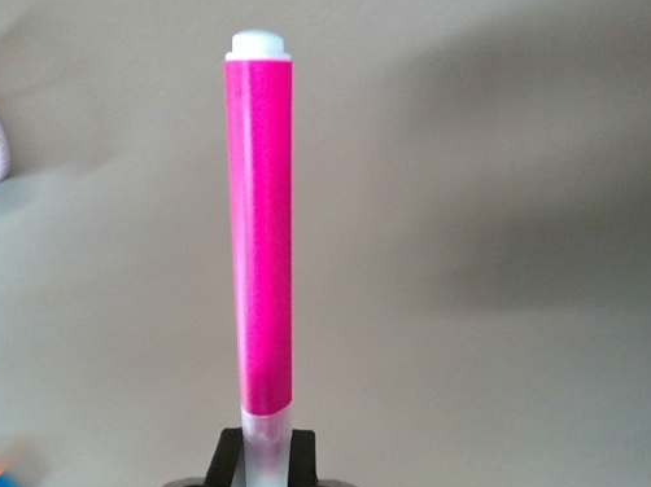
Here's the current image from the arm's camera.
**Give the depth of the spot at pixel (200, 457) relative to the camera. Tell me briefly.**
Somewhere near 43.9 centimeters.

**How far back from the lens is the spot at pixel (340, 452)? Answer in a sentence.**
The spot at pixel (340, 452) sits about 36.6 centimeters away.

**How far away does the spot at pixel (149, 117) sit from the point where this was shot? Tell me briefly.**
Looks like 28.6 centimeters.

**distance from camera to the spot at pixel (306, 170)? Tell me briefly.**
About 26.7 centimeters.

**The spot at pixel (276, 137) or the spot at pixel (7, 73), which one's closer? Answer in a sentence.**
Pretty sure it's the spot at pixel (276, 137).

